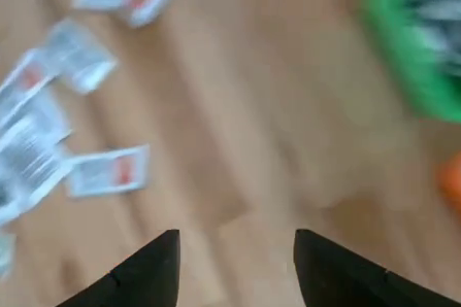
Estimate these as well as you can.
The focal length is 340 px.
The white printed packet at [108, 172] width? No need to be exact.
3 cm.
please estimate depth for the green basket at [448, 96]
No need to be exact.
19 cm.
How far does the white printed packet at [108, 172] lie from the point of view of this shot? No need to be exact.
26 cm.
